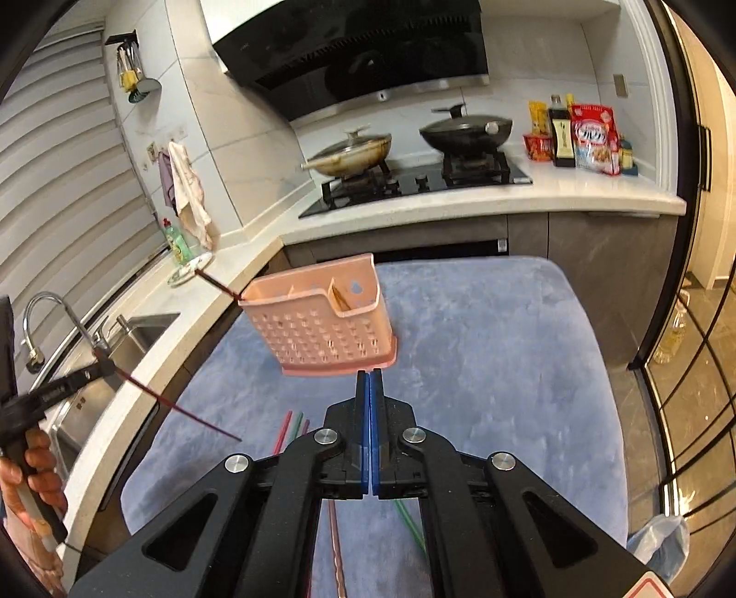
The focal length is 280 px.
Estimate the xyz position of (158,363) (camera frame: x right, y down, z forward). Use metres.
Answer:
(-0.443, 0.114, 0.468)

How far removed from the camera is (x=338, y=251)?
865 mm

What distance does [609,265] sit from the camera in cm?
62.9

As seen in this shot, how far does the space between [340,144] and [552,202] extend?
2.391 ft

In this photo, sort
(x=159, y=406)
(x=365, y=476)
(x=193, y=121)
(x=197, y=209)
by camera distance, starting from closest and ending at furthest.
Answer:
1. (x=365, y=476)
2. (x=159, y=406)
3. (x=193, y=121)
4. (x=197, y=209)

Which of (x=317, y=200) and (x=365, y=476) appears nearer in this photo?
(x=365, y=476)

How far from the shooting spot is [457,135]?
699 mm

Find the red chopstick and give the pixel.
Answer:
(174, 405)

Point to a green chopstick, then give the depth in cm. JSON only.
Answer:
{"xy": [409, 524], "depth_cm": 22.3}

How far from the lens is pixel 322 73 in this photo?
2.685 ft

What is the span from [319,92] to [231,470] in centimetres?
127.6

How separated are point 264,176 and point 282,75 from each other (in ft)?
1.439

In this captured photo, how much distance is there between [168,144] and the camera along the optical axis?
69.4 cm

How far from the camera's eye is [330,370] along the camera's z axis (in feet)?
1.352

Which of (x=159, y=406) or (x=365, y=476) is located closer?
(x=365, y=476)

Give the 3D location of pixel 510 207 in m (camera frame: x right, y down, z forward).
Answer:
(0.355, -0.258, 0.626)

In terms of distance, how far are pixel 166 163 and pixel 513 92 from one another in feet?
4.534

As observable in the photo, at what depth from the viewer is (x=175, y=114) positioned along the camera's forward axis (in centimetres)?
62.8

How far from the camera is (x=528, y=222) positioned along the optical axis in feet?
2.129
